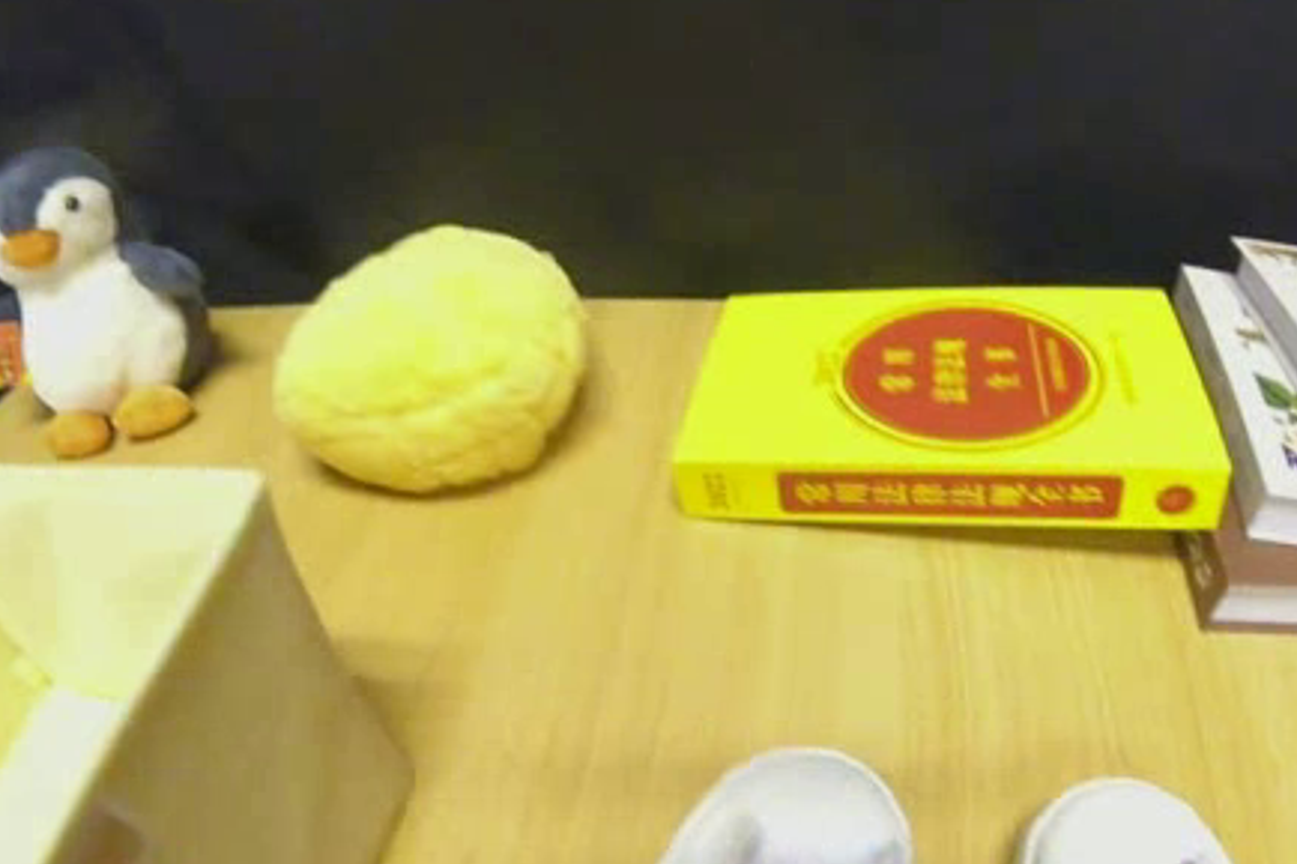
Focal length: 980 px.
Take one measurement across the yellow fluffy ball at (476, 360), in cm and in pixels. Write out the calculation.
True size ≈ 16.0 cm
Edges: (273, 360), (587, 360)
Apparent size = 587 − 273 = 314 px
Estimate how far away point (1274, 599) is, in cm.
37.1
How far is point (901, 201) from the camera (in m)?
0.617
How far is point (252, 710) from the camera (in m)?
0.267
